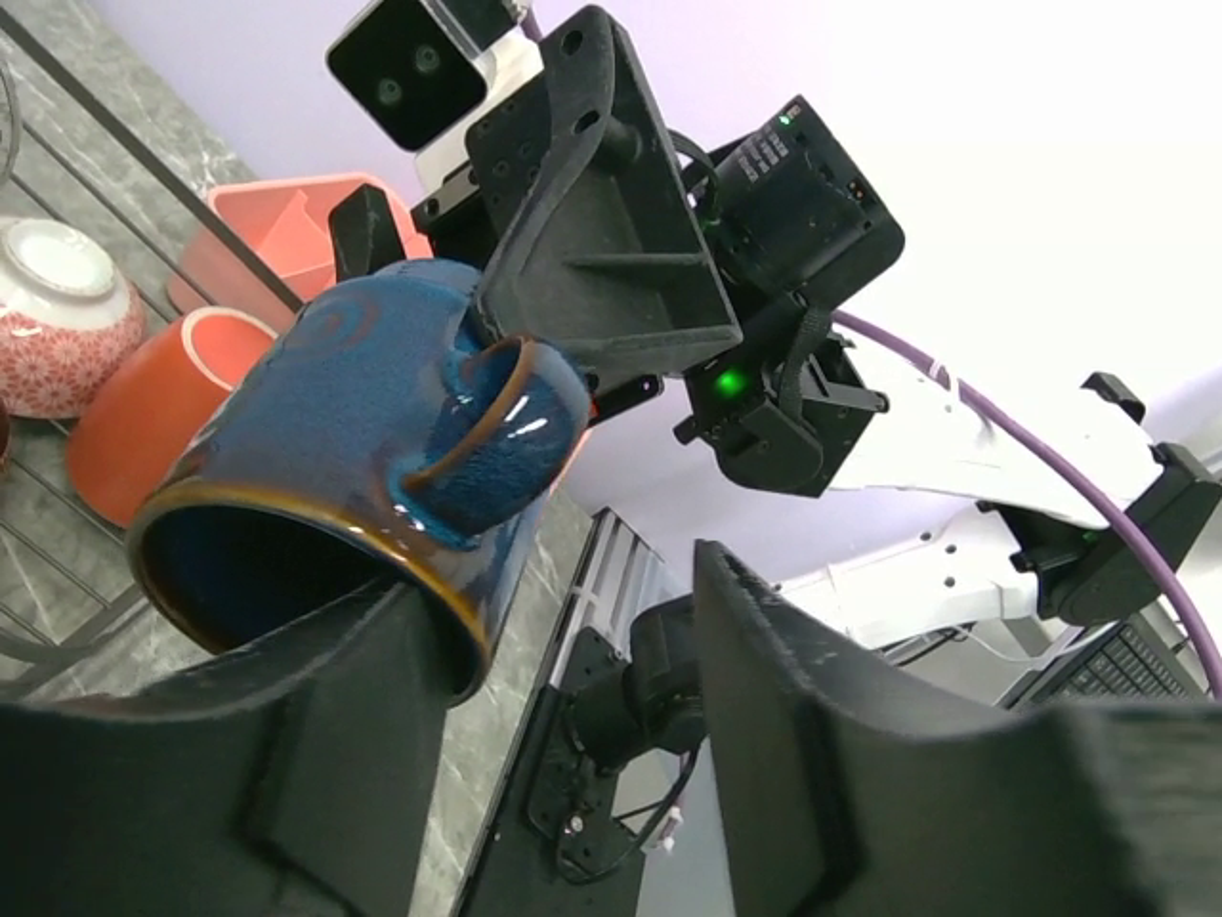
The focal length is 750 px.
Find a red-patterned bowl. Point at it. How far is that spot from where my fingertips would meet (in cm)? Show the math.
Where the fingertips would meet: at (578, 552), depth ≈ 14.9 cm
Red-patterned bowl: at (69, 310), depth ≈ 36.0 cm
Forward = object depth − fingertip depth = 36.0 − 14.9 = 21.1 cm
Right of the fingertips ≈ -25.6 cm
Down from the fingertips ≈ -9.2 cm
Total distance = √(forward² + right² + down²) = √(21.1² + (-25.6)² + (-9.2)²) = 34.4 cm
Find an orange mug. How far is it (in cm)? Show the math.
Location: (128, 438)
Edge pixels: (81, 498), (231, 309)
Size in the image = √((231 − 81)² + (498 − 309)²) = 241 px
Real size ≈ 12.0 cm
Depth = focal length × real size / size in the image = 750 × 12.0 / 241 = 37.3 cm
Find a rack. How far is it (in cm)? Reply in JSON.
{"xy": [48, 629], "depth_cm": 34.2}
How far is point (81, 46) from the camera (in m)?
0.599
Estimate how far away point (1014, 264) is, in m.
0.643
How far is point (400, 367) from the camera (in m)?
0.125
